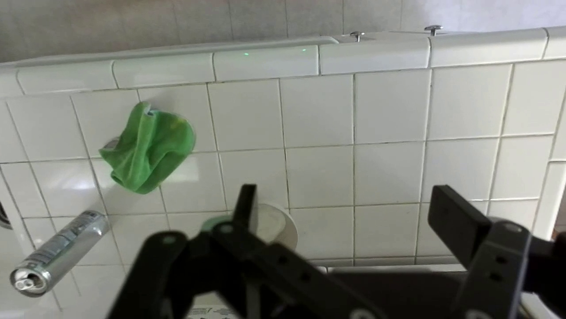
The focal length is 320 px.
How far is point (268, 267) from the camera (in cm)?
8.8
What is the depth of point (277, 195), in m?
0.56
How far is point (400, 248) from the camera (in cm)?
58.8
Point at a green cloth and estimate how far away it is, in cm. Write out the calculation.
Pixel: (152, 149)
Endpoints: (118, 183), (174, 114)
Span in the image = √((174 − 118)² + (183 − 114)²) = 89 px
Real span ≈ 14.5 cm
Distance from the camera = focal length × real span / span in the image = 320 × 14.5 / 89 = 52.1 cm
